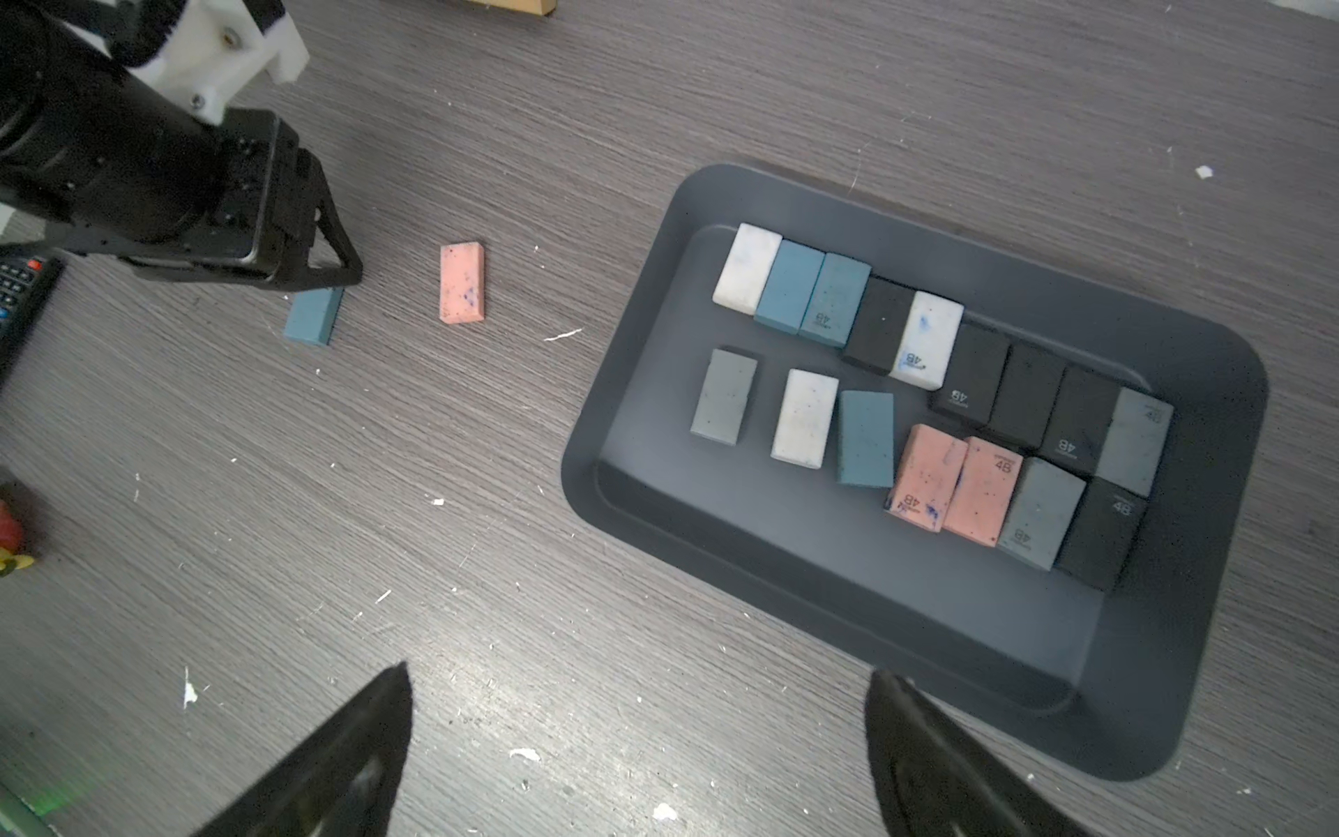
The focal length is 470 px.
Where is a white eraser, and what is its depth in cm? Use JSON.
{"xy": [811, 390], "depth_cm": 24.2}
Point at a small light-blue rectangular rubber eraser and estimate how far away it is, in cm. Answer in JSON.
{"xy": [797, 266], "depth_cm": 25.3}
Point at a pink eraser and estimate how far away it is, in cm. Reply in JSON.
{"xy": [462, 257], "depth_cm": 28.8}
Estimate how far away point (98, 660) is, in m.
0.290
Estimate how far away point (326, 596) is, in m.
0.276
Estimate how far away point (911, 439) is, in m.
0.236
